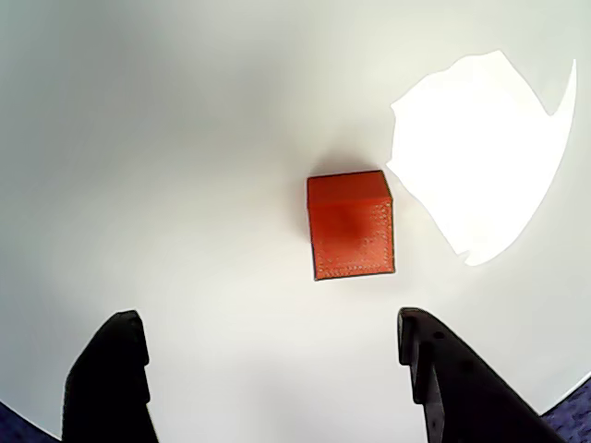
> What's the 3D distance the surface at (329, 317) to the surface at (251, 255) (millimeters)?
They're about 33 millimeters apart.
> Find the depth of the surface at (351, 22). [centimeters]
14.2 centimeters.
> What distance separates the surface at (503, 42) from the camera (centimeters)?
Looks like 14.8 centimeters.
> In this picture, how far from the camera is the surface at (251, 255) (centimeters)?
Close to 15.6 centimeters.
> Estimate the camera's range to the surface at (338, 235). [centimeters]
About 13.5 centimeters from the camera.
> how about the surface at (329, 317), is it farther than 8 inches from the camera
Nope
